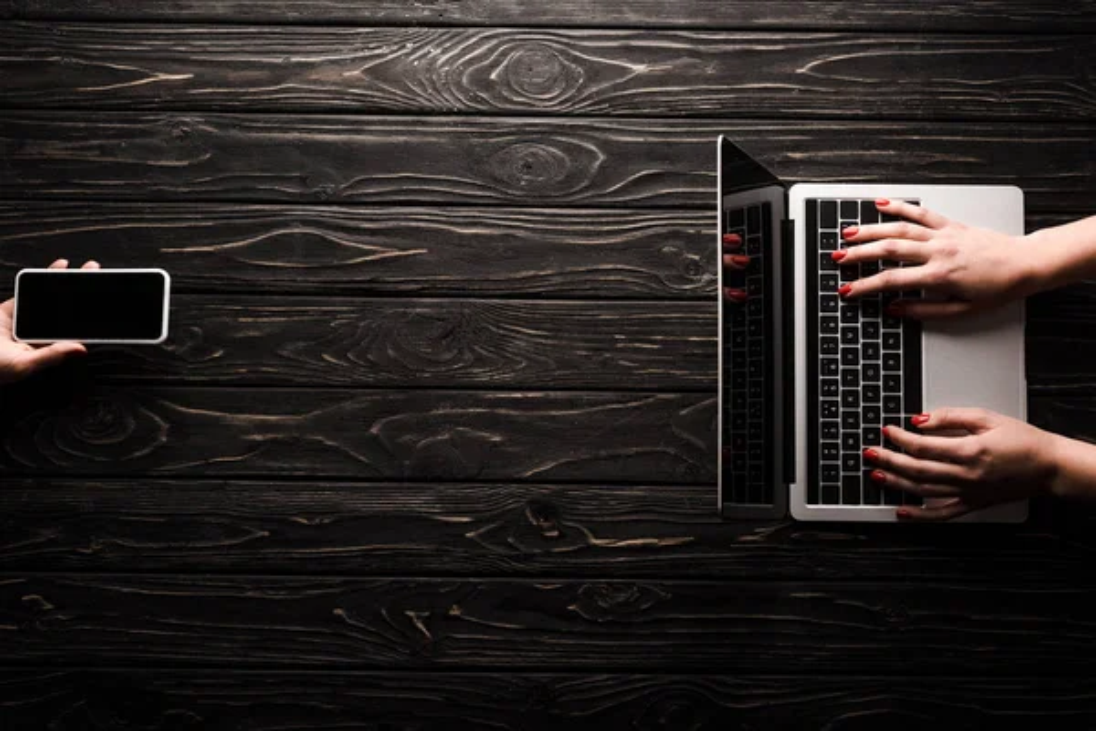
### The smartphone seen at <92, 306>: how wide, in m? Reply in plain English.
My estimate is 0.07 m.

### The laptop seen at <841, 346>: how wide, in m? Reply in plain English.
Roughly 0.31 m.

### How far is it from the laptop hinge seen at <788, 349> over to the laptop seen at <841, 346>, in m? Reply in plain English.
Roughly 0.05 m.

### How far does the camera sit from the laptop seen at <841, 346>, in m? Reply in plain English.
Its depth is about 1.27 m.

